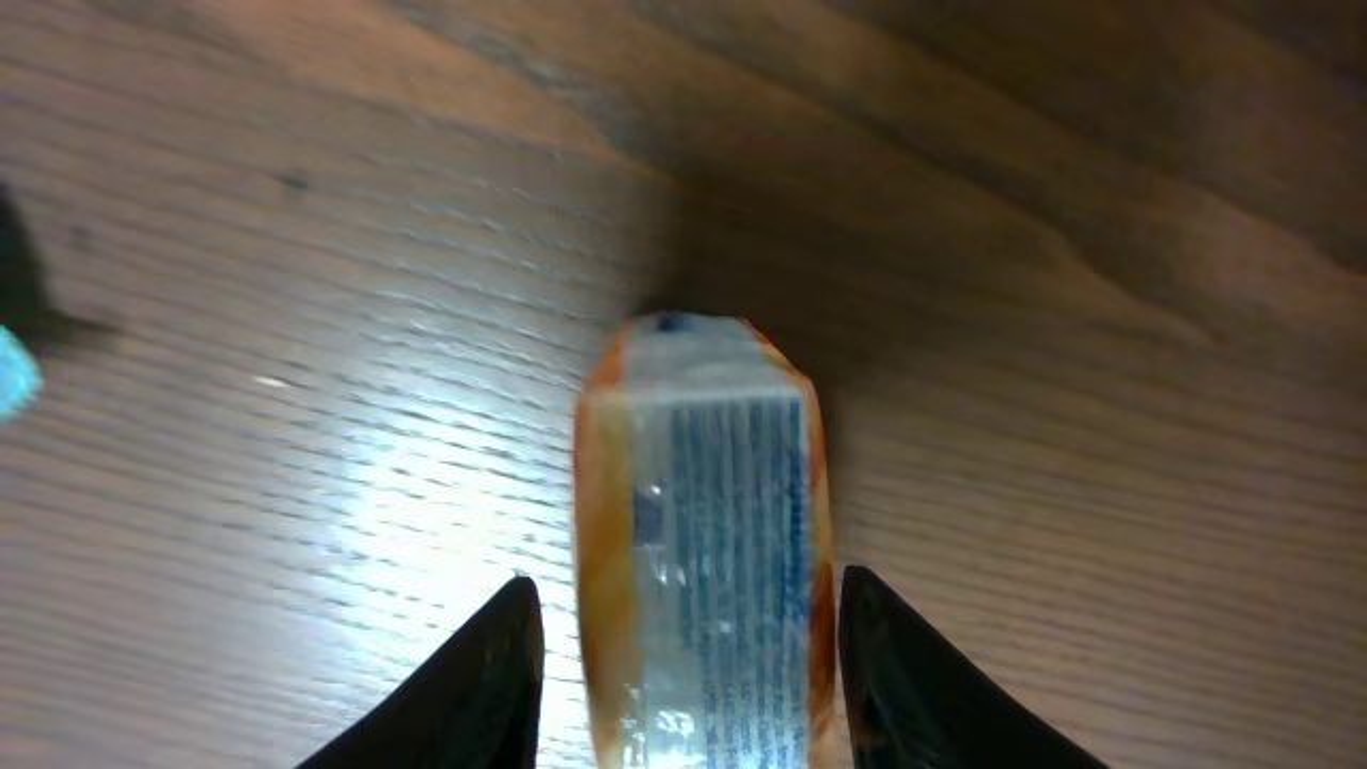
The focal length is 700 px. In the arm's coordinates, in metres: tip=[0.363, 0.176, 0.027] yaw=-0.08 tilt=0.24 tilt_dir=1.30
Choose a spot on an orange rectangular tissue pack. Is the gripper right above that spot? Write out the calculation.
Orange rectangular tissue pack: pixel (705, 545)
Going straight down, the gripper lands at: (675, 635)
Offset right in the image ≈ 0.002 m
Offset up in the image ≈ 0.019 m
Image right, in the arm's axes = (cos(yaw), sin(yaw)) = (cos(-0.08), sin(-0.08)) = (0.997, -0.080)
Image up, in the arm's axes = (-sin(yaw), cos(yaw)) = (0.080, 0.997)
Move = offset right * image right + offset up * image up = 0.002 * (0.997, -0.080) + 0.019 * (0.080, 0.997) = (0.004, 0.019) m
New position = tip + move = (0.363, 0.176) + (0.004, 0.019) = (0.367, 0.195) m
Length of the move = sqrt(0.004^2 + 0.019^2) = 0.019 m
Lined up (within 0.02 m)? 0.019 < 0.02, so yes
